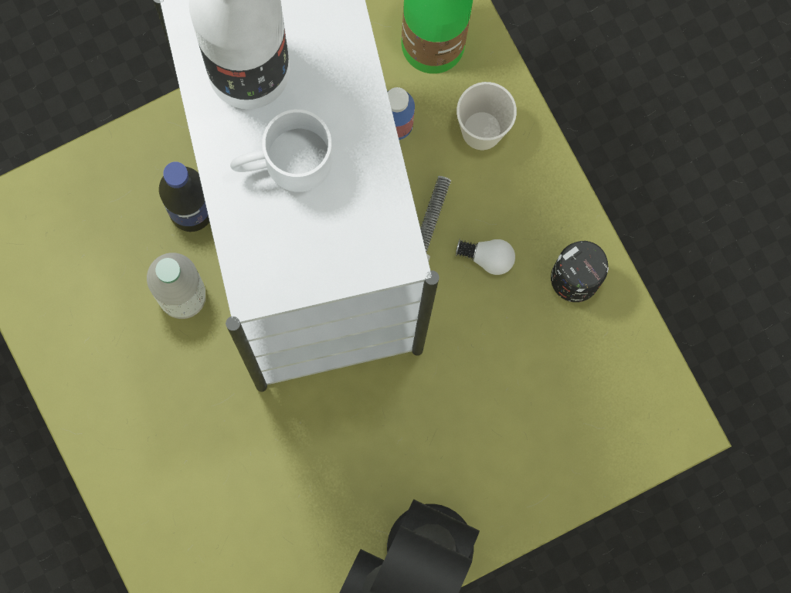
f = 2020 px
Find the depth of the bottle located at [176, 286].
The depth is 255cm.
Find the depth of the cup located at [485, 114].
The depth is 276cm.
Find the depth of the spot at pixel [548, 83].
The depth is 347cm.
Find the depth of the bolt located at [434, 210].
The depth is 272cm.
Find the depth of the spot at pixel [656, 33].
The depth is 349cm.
